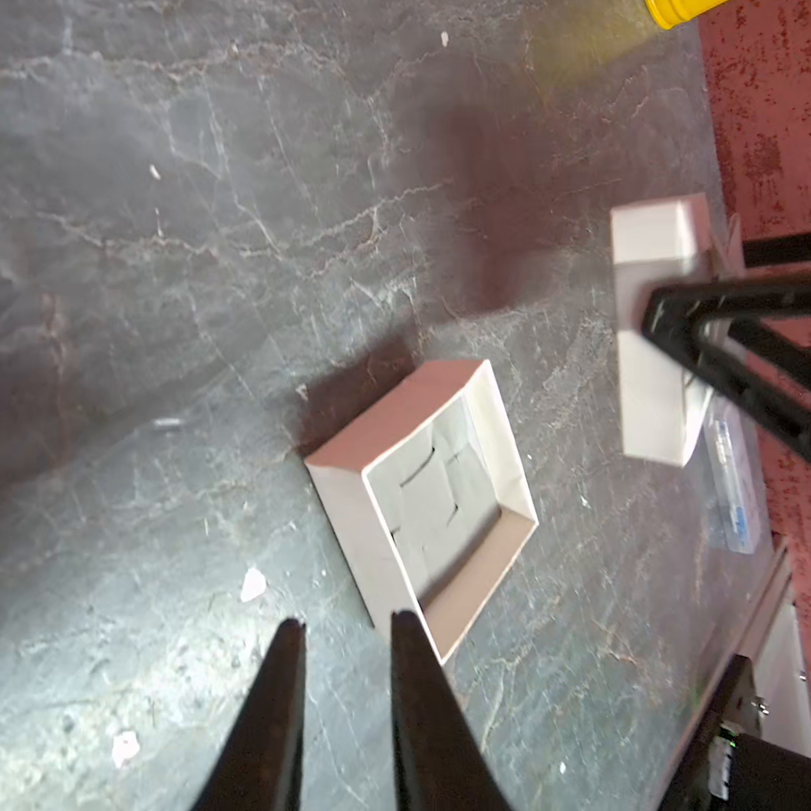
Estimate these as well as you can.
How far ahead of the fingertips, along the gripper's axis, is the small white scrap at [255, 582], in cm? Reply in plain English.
Measured along the approach axis, the fingertips are short of the small white scrap at [255, 582] by 5.2 cm.

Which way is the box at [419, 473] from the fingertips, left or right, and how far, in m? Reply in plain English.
The sideways correction needed to align the end effector with the box at [419, 473] is 0.026 m right.

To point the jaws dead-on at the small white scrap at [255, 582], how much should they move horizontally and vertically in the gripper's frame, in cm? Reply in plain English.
The alignment correction needed for the small white scrap at [255, 582] in the gripper's frame is 3.0 cm left and 4.7 cm down.

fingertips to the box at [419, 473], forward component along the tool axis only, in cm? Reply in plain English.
The box at [419, 473] lies ahead of the gripper tips, along the gripper axis, by 8.9 cm.

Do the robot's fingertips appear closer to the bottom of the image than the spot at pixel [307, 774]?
No.

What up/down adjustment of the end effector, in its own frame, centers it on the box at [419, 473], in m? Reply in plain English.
The gripper's vertical error to the box at [419, 473], expressed in its own frame, is 0.037 m down.

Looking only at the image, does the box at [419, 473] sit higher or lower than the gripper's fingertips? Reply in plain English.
In the image, the box at [419, 473] appears higher than the gripper's fingertips.

